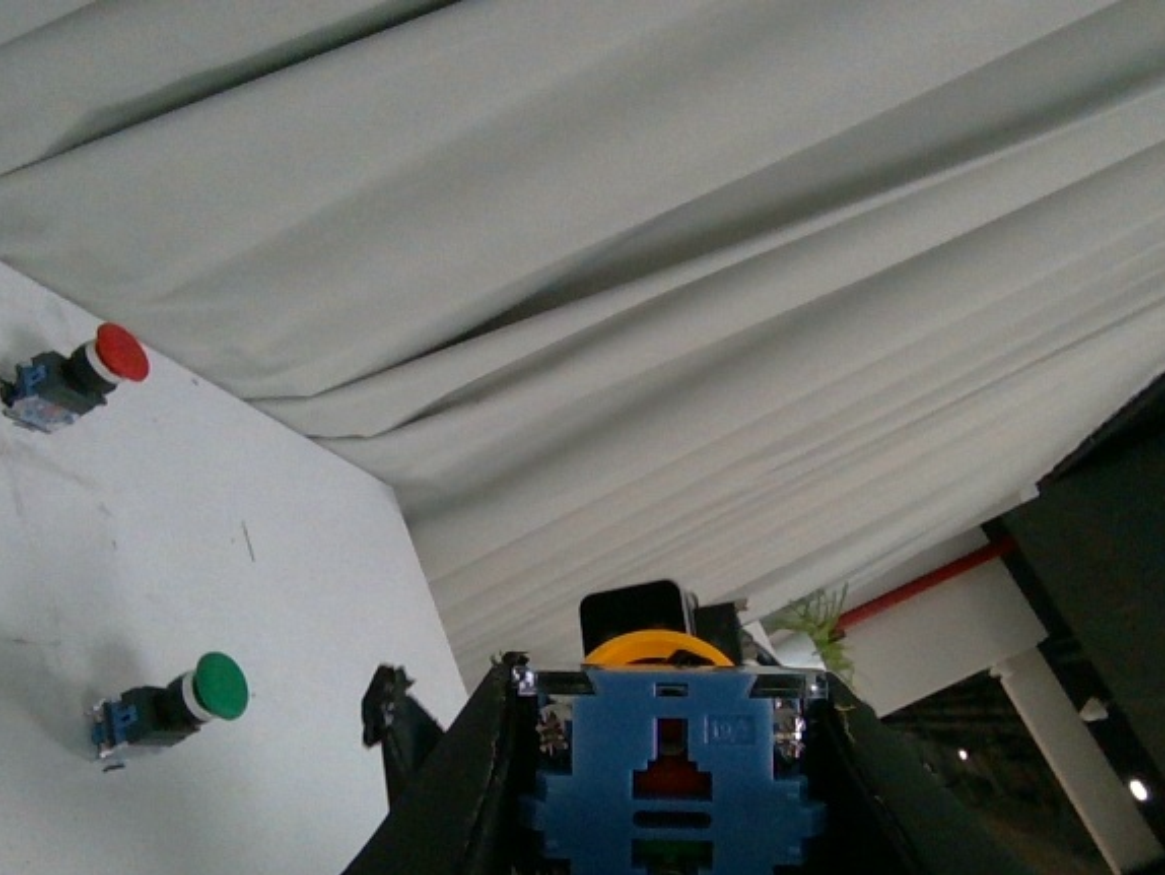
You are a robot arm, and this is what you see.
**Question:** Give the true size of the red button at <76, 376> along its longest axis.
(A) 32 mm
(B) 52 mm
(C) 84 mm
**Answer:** (C) 84 mm

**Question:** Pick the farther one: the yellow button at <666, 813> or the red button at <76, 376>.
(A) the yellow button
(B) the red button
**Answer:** (B) the red button

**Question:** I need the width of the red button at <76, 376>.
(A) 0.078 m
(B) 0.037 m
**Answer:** (B) 0.037 m

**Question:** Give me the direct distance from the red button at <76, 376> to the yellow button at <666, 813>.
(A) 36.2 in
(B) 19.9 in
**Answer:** (B) 19.9 in

